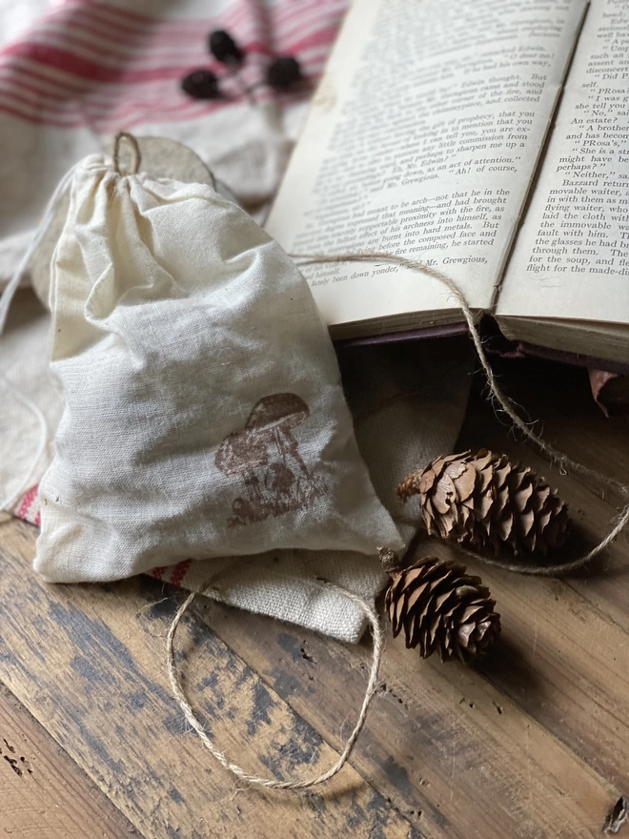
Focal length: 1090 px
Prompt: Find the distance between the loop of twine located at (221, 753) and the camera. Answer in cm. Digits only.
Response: 31.4

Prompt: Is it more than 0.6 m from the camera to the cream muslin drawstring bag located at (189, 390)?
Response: no

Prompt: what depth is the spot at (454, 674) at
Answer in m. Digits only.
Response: 0.320

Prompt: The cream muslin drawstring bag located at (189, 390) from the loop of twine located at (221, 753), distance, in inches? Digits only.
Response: 4.2

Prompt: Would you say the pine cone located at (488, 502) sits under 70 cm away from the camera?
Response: yes

